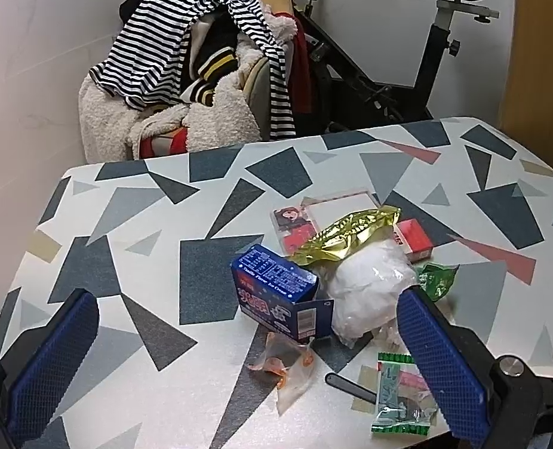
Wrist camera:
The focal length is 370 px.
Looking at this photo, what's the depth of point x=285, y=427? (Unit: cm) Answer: roughly 31 cm
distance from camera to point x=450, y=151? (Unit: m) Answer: roughly 0.64 m
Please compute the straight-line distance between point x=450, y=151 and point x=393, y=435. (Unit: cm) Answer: roughly 53 cm
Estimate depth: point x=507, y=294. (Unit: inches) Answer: roughly 15 in
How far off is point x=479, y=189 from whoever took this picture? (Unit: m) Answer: roughly 0.55 m
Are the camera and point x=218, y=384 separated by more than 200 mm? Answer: yes
